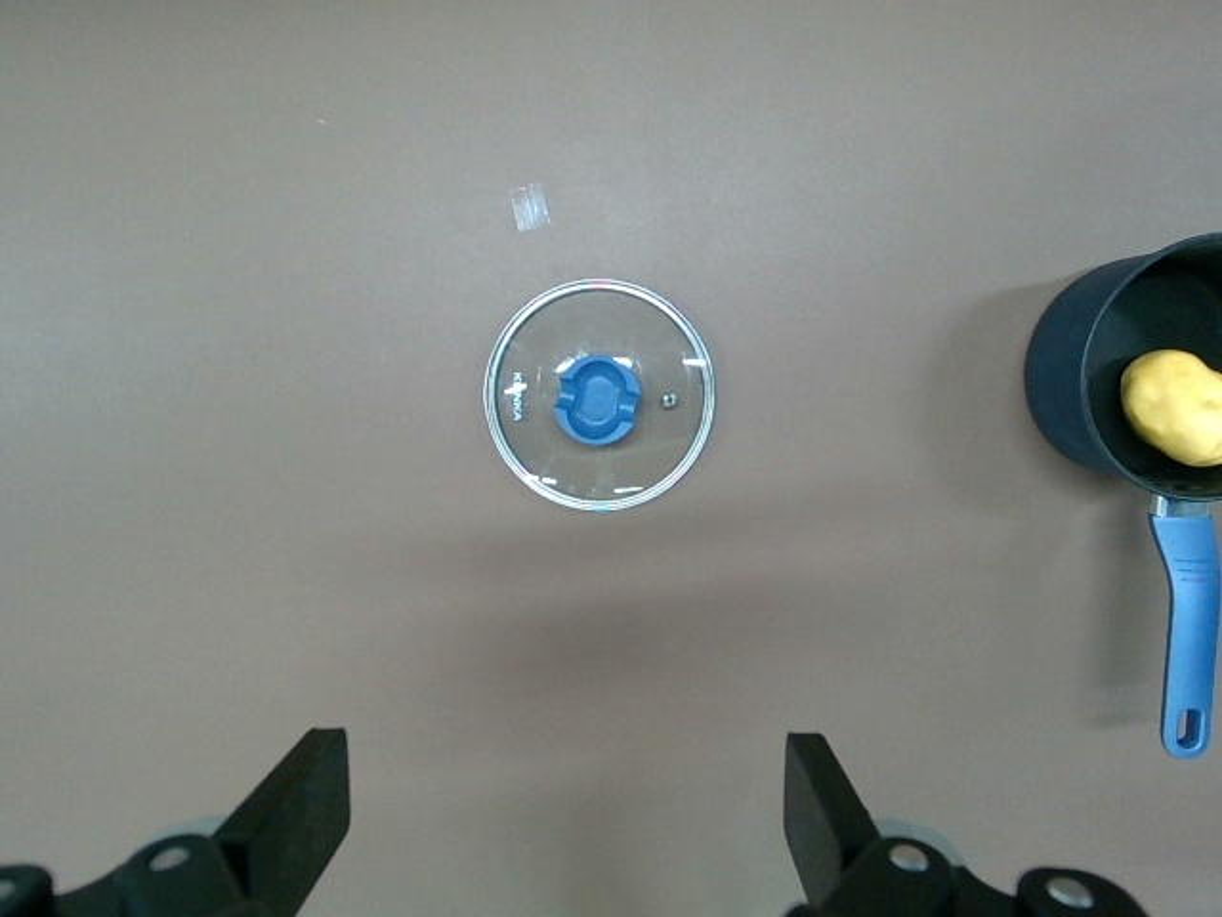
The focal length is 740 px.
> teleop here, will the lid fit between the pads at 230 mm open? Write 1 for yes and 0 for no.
1
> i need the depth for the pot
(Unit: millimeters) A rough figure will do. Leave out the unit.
483
